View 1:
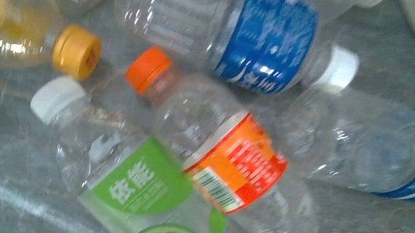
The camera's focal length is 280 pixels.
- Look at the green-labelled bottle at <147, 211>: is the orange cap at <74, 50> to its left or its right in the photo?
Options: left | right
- left
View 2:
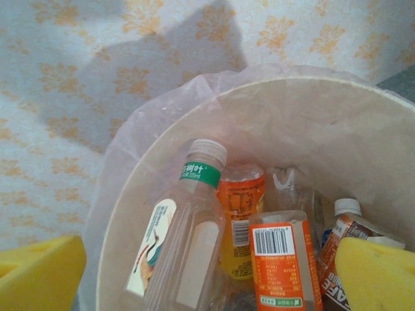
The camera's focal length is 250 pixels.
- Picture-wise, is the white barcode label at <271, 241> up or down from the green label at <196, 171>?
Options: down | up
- down
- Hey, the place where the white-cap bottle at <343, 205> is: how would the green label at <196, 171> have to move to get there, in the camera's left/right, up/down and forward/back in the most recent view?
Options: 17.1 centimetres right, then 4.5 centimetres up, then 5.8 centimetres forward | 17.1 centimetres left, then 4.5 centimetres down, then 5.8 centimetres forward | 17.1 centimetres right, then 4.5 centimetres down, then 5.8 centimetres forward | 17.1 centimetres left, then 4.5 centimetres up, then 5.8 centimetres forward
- 17.1 centimetres right, then 4.5 centimetres down, then 5.8 centimetres forward
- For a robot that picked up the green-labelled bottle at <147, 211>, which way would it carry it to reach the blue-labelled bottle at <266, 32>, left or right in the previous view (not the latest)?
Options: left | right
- right
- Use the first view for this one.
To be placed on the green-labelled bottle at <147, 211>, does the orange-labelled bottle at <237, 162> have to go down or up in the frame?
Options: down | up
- down
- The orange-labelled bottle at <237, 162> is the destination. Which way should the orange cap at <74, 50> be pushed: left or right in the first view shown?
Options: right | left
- right
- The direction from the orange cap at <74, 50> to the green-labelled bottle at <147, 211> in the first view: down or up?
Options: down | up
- down
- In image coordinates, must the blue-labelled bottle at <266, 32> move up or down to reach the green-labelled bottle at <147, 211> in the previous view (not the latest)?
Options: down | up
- down
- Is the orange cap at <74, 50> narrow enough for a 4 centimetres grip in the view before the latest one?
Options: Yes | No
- Yes
